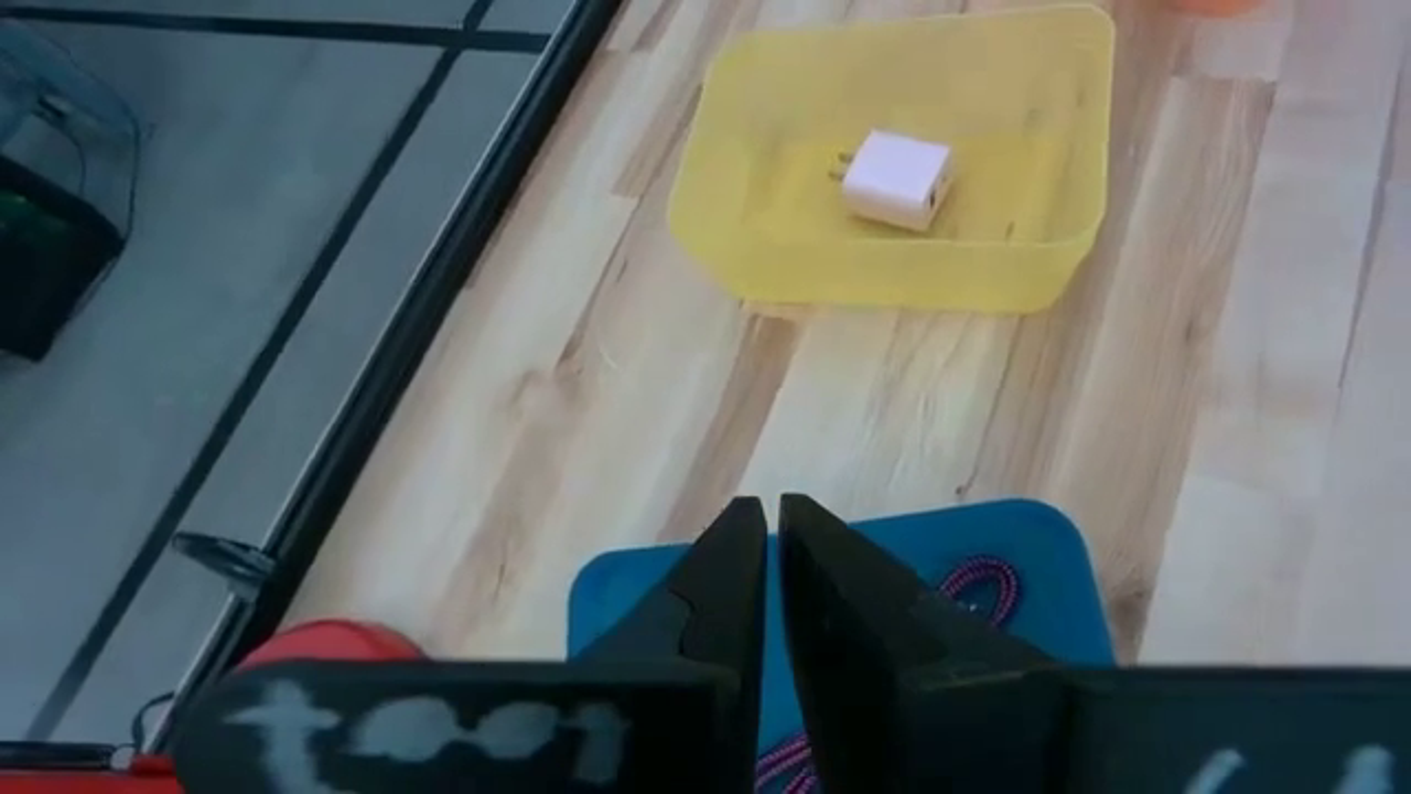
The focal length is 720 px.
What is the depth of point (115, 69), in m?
2.646
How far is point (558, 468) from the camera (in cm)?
38.2
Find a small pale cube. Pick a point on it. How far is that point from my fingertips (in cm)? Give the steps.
Where the fingertips would meet: pixel (776, 529), depth ≈ 11.0 cm
Small pale cube: pixel (898, 173), depth ≈ 35.9 cm
Forward = object depth - fingertip depth = 35.9 - 11.0 = 24.9 cm
Right of the fingertips ≈ 8.4 cm
Down from the fingertips ≈ -13.5 cm
Total distance = √(forward² + right² + down²) = √(24.9² + 8.4² + (-13.5)²) = 29.5 cm
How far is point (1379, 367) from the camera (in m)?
0.282
